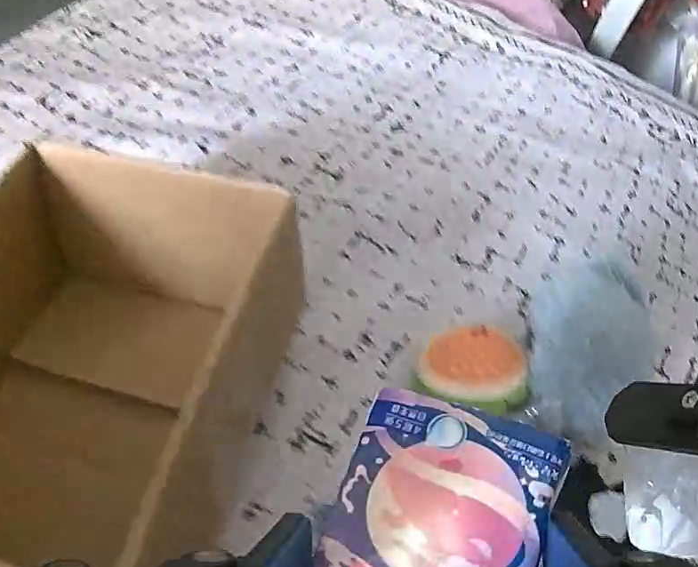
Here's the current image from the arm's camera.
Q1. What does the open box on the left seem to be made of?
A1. Brown cardboard

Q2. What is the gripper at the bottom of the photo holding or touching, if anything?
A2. The blue and pink packet

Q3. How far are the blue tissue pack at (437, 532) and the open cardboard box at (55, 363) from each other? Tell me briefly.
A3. Straight line: 10.6 inches.

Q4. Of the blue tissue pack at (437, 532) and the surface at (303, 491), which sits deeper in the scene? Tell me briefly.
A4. It's the surface at (303, 491).

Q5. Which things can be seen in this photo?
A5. An open box, a blue and pink packet, an orange, white and green round item, a fluffy light-blue item, and a black item at the right edge, all on a patterned cloth.

